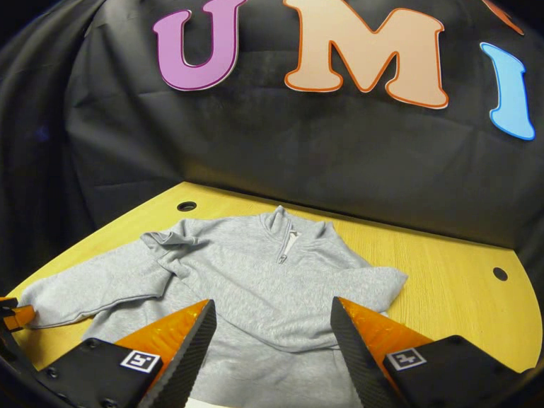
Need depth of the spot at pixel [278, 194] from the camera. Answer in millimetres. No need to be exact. Depth: 595 millimeters.
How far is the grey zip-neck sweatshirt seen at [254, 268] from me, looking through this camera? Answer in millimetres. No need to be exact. The camera is 367 millimeters from the grey zip-neck sweatshirt seen at [254, 268].
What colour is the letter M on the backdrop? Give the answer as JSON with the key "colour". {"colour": "orange"}
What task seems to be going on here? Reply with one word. Folding
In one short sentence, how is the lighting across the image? The tabletop is brightly lit, while the backdrop behind it is dark.
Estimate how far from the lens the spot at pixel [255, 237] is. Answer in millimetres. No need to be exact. 464 millimeters or so.
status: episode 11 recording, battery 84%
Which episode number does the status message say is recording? Episode 11
